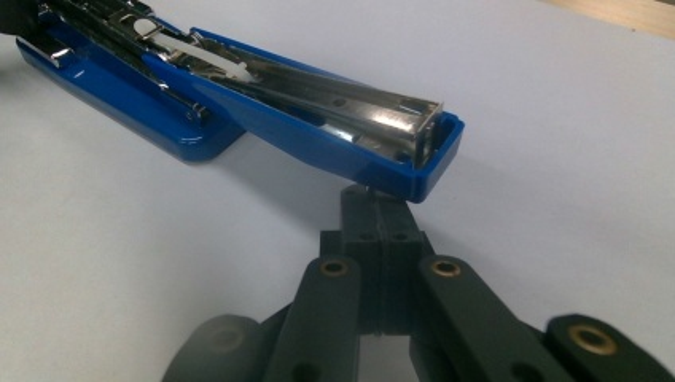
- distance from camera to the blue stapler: 125 mm
